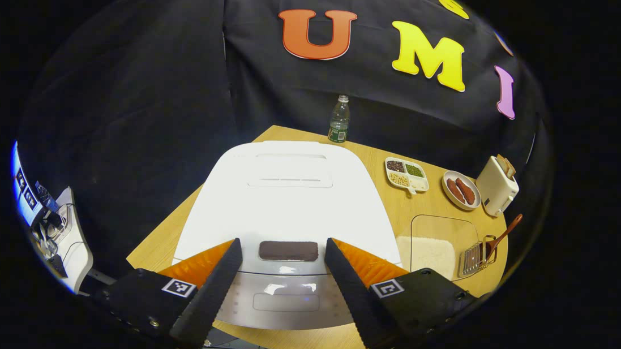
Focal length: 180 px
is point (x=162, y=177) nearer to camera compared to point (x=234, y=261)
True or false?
false
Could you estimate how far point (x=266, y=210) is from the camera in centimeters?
approximately 19.5 centimetres
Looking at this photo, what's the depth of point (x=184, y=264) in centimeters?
approximately 8.6 centimetres
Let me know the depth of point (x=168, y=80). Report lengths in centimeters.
approximately 40.7 centimetres
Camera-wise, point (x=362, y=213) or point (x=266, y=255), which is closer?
point (x=266, y=255)
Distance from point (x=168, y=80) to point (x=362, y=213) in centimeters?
approximately 73.4 centimetres
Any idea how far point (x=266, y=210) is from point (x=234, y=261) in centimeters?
approximately 8.2 centimetres
